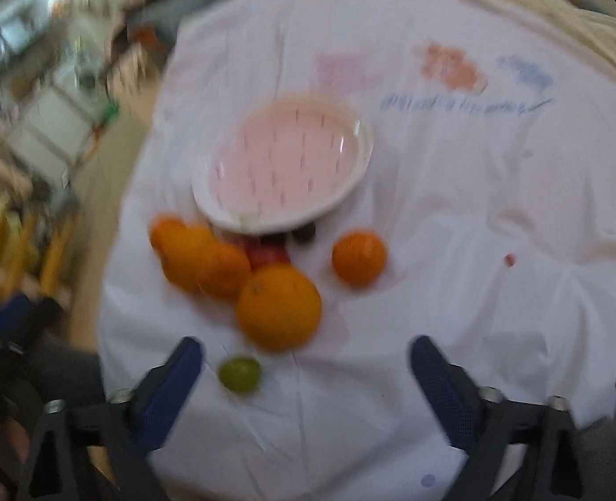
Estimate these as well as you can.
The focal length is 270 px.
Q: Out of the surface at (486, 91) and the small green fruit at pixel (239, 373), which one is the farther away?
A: Measured from the camera, the farther of the surface at (486, 91) and the small green fruit at pixel (239, 373) is the surface at (486, 91).
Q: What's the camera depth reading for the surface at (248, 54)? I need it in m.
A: The camera depth at the surface at (248, 54) is 0.439 metres.
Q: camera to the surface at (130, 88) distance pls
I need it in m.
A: In this image, the depth of the surface at (130, 88) is roughly 0.629 metres.
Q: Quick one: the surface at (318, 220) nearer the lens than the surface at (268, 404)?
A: nope
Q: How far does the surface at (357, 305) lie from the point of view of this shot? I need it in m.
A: From the viewpoint of this photo, the surface at (357, 305) is 0.200 metres away.
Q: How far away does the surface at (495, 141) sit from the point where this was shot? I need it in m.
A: From where the picture was taken, the surface at (495, 141) is about 0.239 metres away.
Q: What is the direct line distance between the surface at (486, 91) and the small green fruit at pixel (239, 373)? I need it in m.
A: The small green fruit at pixel (239, 373) lies at a distance from the surface at (486, 91) of about 0.441 metres.
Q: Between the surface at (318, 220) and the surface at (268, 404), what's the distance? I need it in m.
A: From the surface at (318, 220) to the surface at (268, 404) it is 0.165 metres.
